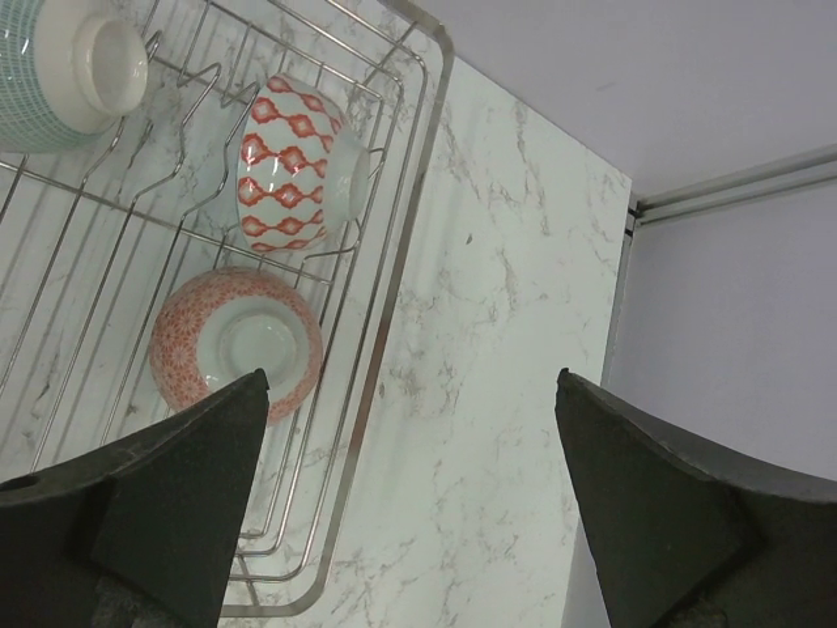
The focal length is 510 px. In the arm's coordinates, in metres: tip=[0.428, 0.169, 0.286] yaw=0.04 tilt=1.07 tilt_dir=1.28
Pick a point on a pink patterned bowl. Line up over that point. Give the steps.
Pink patterned bowl: at (237, 321)
Going straight down, the gripper lands at: (226, 381)
Error right in the image ≈ -0.012 m (measured parallel to the ground, though from here the point appears right of the landing spot)
Error up in the image ≈ 0.036 m
Image right, in the arm's axes = (cos(yaw), sin(yaw)) = (cos(0.04), sin(0.04)) = (0.999, 0.040)
Image up, in the arm's axes = (-sin(yaw), cos(yaw)) = (-0.040, 0.999)
Move = error right × image right + error up × image up = -0.012 × (0.999, 0.040) + 0.036 × (-0.040, 0.999) = (-0.013, 0.035) m
Target = tip + move = (0.428, 0.169) + (-0.013, 0.035) = (0.415, 0.204) m
Distance to move = √((-0.013)² + 0.035²) = 0.037 m
Lined up already (within 0.02 m)? 0.037 ≥ 0.02, so no
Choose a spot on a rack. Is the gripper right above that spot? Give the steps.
Rack: at (109, 223)
Going straight down, the gripper lands at: (226, 381)
Error right in the image ≈ -0.083 m
Error up in the image ≈ 0.107 m
Image right, in the arm's axes = (cos(yaw), sin(yaw)) = (cos(0.04), sin(0.04)) = (0.999, 0.040)
Image up, in the arm's axes = (-sin(yaw), cos(yaw)) = (-0.040, 0.999)
Move = error right × image right + error up × image up = -0.083 × (0.999, 0.040) + 0.107 × (-0.040, 0.999) = (-0.087, 0.104) m
Target = tip + move = (0.428, 0.169) + (-0.087, 0.104) = (0.341, 0.273) m
Distance to move = √((-0.087)² + 0.104²) = 0.136 m
Lined up (within 0.02 m)? 0.136 ≥ 0.02, so no
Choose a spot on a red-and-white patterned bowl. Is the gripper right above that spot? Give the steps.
Red-and-white patterned bowl: at (304, 164)
Going straight down, the gripper lands at: (226, 381)
Error right in the image ≈ 0.013 m
Error up in the image ≈ 0.124 m
Image right, in the arm's axes = (cos(yaw), sin(yaw)) = (cos(0.04), sin(0.04)) = (0.999, 0.040)
Image up, in the arm's axes = (-sin(yaw), cos(yaw)) = (-0.040, 0.999)
Move = error right × image right + error up × image up = 0.013 × (0.999, 0.040) + 0.124 × (-0.040, 0.999) = (0.008, 0.124) m
Target = tip + move = (0.428, 0.169) + (0.008, 0.124) = (0.436, 0.293) m
Distance to move = √(0.008² + 0.124²) = 0.124 m
Lined up (within 0.02 m)? 0.124 ≥ 0.02, so no
